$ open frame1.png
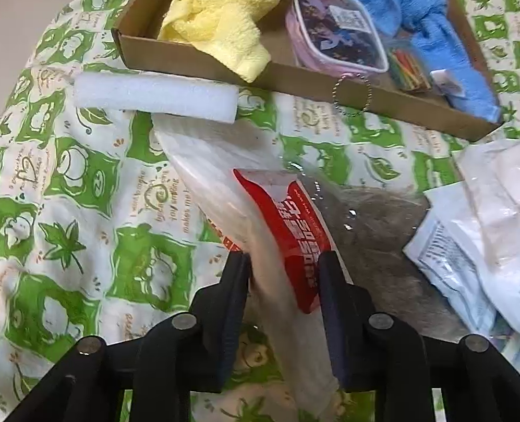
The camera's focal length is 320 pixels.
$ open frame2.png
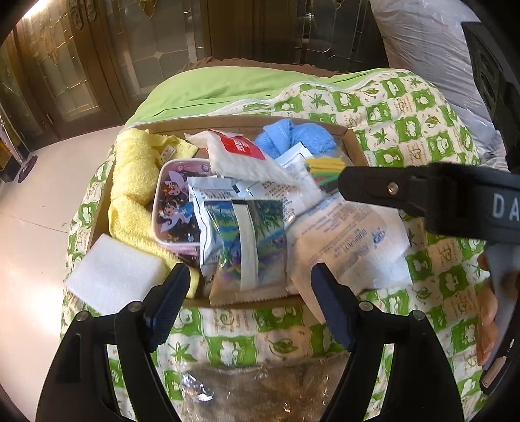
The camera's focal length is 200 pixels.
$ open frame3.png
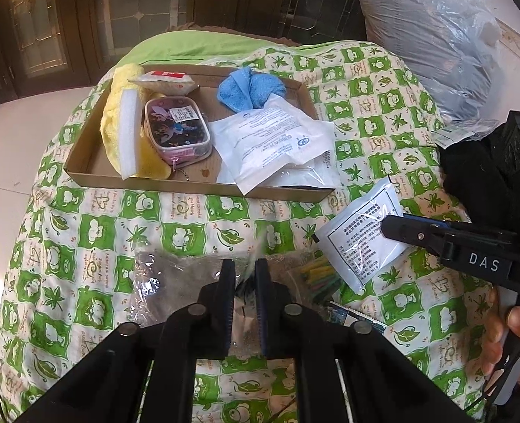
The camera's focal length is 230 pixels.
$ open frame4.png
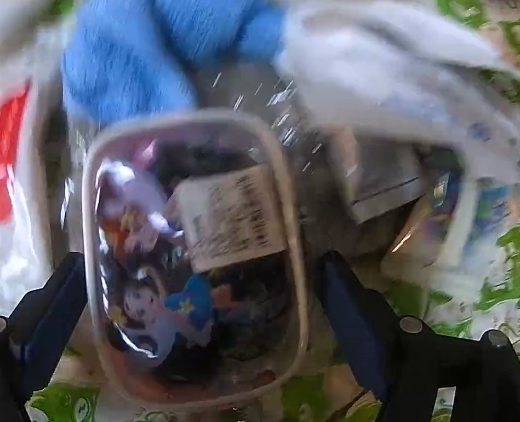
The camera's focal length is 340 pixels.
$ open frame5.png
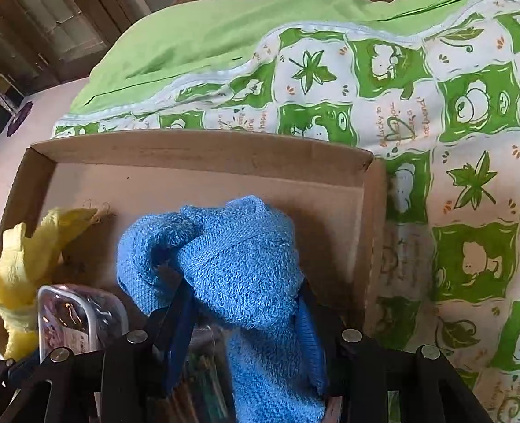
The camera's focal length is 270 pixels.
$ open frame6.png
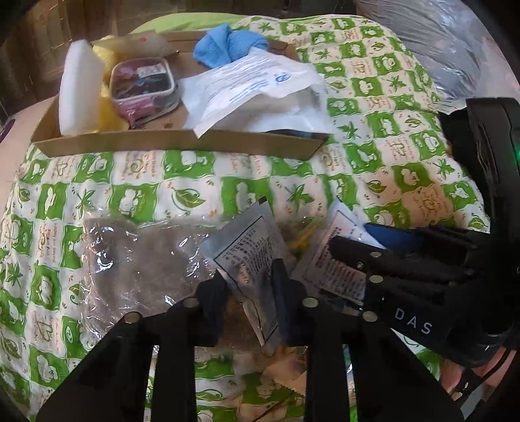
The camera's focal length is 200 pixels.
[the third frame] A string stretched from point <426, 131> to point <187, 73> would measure 16.1 in.
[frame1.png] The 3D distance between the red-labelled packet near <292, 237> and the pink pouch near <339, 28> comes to 8.2 in.
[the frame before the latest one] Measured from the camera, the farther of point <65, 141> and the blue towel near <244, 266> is point <65, 141>.
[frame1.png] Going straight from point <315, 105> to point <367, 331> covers 8.0 in.
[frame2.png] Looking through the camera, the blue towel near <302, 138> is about 8.4 in away.
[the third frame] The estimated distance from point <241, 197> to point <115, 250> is 6.1 in.
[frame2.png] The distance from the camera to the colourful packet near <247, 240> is 6.4 in.
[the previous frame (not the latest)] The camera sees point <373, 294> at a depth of 4.6 in.
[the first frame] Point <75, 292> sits 6.0 in from the camera.
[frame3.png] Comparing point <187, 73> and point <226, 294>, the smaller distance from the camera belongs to point <226, 294>.
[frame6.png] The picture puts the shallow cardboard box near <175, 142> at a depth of 6.3 in.
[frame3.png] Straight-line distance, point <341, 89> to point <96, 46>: 55.0 in.
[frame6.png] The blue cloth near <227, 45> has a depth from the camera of 7.6 in.
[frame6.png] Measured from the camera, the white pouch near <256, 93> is 5.4 in away.
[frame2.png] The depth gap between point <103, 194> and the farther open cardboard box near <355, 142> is 1.8 in.
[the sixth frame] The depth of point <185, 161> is 6.6 in.
